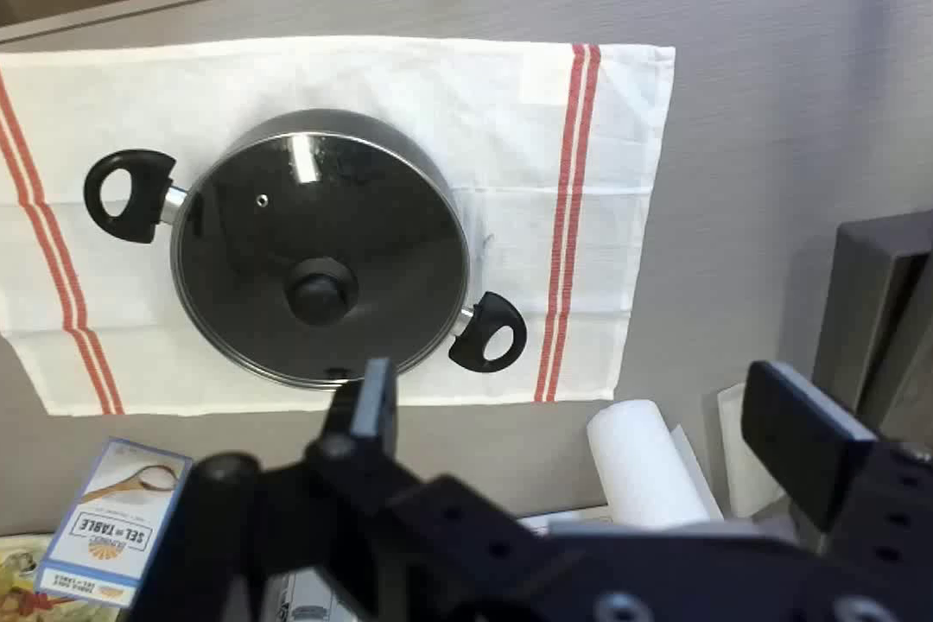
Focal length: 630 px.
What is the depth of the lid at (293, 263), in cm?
54.6
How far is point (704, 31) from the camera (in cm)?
54.7
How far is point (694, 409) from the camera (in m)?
0.78
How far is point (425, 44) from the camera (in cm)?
54.3
